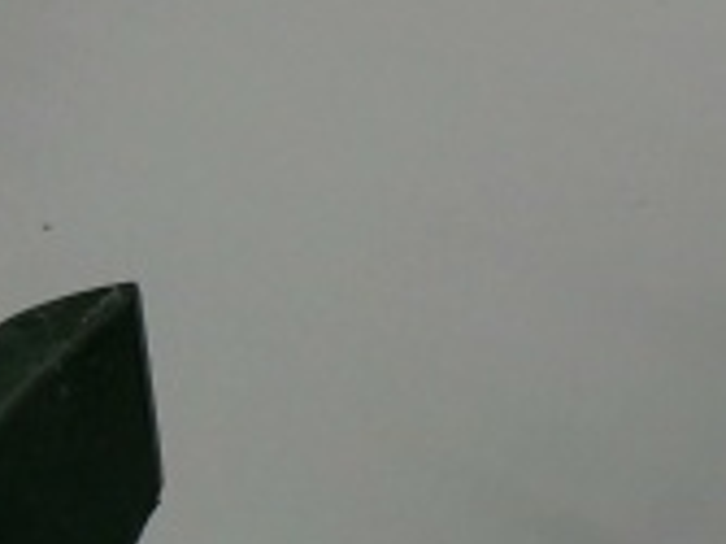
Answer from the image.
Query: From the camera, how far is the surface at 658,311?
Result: 22.8 cm
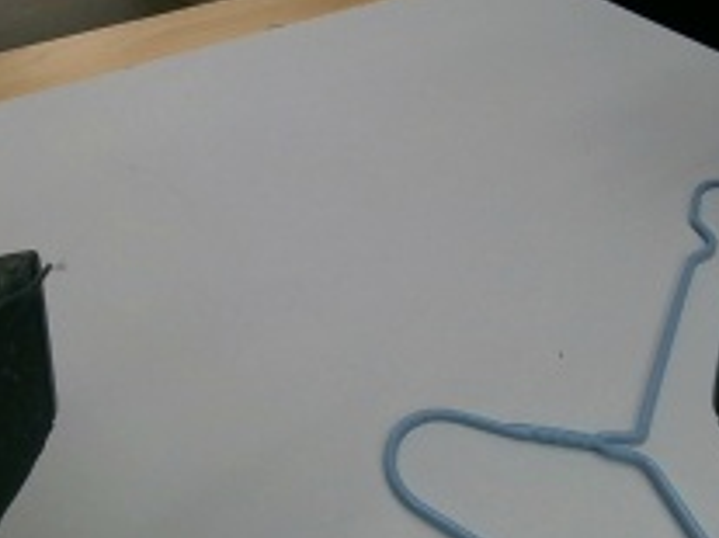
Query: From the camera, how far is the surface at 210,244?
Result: 35.7 cm
